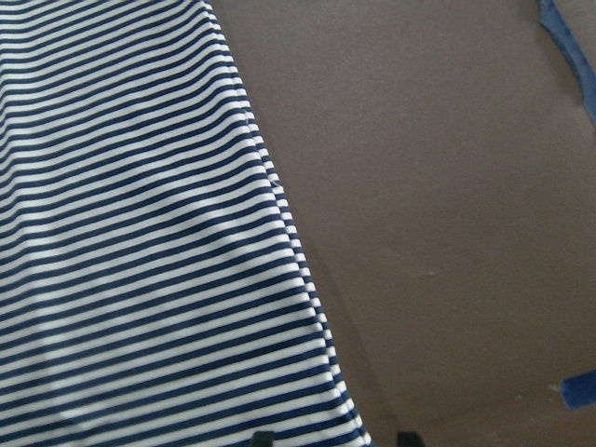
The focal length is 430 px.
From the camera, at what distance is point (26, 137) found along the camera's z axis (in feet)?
0.68

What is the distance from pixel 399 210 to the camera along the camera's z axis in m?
0.18

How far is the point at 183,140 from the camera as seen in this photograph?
0.648ft

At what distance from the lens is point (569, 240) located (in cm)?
16.6

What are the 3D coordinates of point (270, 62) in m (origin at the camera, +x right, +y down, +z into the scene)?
(-0.013, -0.075, 0.203)

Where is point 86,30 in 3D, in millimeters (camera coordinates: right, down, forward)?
(-110, -99, 221)

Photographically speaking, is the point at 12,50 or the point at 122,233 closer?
the point at 122,233

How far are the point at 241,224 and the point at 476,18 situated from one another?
139 mm

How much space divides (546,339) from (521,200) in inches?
2.11

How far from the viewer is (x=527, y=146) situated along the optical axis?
0.578ft

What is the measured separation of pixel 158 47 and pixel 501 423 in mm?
222

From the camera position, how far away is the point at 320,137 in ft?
0.62

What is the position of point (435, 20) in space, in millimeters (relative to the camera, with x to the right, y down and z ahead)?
(62, -91, 195)

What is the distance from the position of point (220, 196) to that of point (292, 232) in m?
0.04

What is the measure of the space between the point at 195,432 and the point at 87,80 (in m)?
0.17

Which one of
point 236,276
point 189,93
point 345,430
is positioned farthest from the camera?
point 189,93

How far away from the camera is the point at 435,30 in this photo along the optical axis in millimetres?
194

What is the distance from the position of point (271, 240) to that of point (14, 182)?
0.13 meters

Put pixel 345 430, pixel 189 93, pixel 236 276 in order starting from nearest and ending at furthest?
1. pixel 345 430
2. pixel 236 276
3. pixel 189 93

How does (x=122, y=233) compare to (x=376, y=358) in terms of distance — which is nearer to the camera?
(x=376, y=358)

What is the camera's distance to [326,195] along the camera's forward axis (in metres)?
0.18

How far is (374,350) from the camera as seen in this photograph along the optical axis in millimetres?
168
